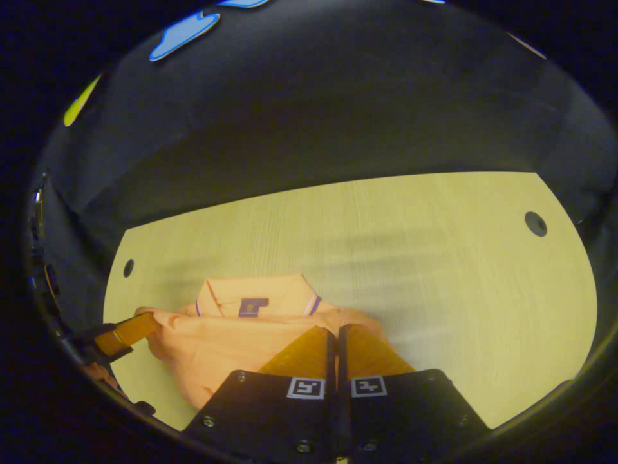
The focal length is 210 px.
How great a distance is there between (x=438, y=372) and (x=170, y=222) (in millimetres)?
581

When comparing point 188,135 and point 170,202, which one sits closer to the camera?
point 188,135

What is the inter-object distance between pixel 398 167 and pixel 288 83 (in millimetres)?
236

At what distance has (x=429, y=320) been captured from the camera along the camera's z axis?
0.20 metres

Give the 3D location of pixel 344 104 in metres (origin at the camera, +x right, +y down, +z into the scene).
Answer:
(0.040, -0.190, 0.221)

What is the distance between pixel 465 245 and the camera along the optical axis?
241 millimetres

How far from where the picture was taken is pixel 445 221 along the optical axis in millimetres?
276

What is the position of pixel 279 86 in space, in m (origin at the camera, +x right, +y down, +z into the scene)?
(-0.044, -0.206, 0.197)

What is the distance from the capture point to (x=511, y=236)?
0.704 ft

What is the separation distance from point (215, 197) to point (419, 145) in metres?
0.39

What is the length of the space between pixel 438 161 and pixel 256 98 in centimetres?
31.3

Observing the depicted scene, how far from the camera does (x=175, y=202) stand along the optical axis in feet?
1.30

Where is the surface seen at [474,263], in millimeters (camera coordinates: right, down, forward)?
(231, 49, 219)

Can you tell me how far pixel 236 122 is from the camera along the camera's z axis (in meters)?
0.24

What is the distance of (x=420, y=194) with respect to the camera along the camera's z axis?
0.32 meters

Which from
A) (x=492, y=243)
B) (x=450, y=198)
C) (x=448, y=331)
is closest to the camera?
(x=448, y=331)

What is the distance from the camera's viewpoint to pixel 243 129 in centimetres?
25.7

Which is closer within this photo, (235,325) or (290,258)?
(235,325)

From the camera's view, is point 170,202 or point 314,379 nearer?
point 314,379

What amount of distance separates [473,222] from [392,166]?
0.578ft

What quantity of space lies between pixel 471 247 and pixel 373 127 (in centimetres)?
24.7

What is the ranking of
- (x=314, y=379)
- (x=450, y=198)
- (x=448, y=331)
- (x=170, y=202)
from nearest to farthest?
(x=314, y=379)
(x=448, y=331)
(x=450, y=198)
(x=170, y=202)

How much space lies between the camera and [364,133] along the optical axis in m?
0.26
